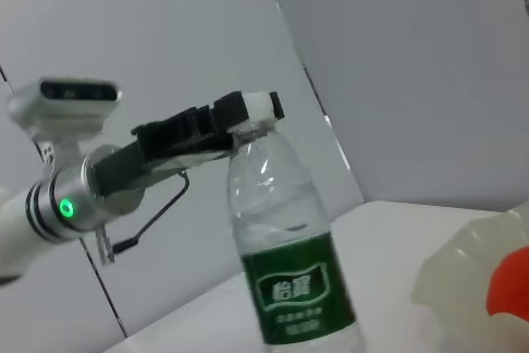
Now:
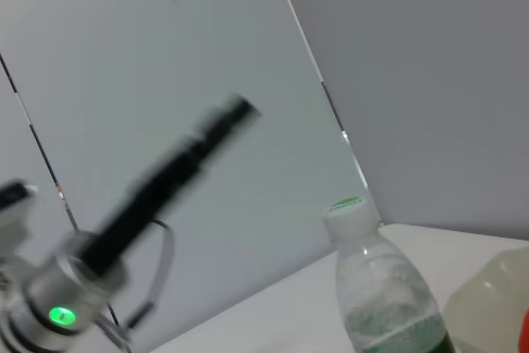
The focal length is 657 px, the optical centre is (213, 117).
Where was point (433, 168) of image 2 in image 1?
[410, 146]
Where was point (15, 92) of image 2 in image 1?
[5, 80]
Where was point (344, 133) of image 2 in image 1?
[326, 117]
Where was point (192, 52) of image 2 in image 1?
[176, 39]
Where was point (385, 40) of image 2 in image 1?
[363, 24]
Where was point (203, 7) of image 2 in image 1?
out of view
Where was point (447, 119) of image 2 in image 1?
[422, 98]
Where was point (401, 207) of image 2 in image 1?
[380, 184]
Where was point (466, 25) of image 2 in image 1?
[438, 8]
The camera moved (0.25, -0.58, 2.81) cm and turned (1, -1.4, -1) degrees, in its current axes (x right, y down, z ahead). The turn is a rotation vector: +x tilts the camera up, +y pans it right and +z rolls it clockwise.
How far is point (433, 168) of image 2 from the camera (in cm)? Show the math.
Same point in image 1: (410, 146)
Lens distortion: small
Corrected for the turn = (410, 146) rotated by (-1, 1.4, 1) degrees = (427, 161)
Shift in y = 161 - 168 = -7 px, too small to triangulate
Estimated depth: about 82.0 cm
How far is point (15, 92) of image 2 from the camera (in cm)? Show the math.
Same point in image 1: (5, 80)
Lens distortion: small
Corrected for the turn = (5, 80) rotated by (-1, 1.4, 1) degrees = (23, 88)
Shift in x = 23 - 15 = 8 px, too small to triangulate
Estimated depth: about 81.4 cm
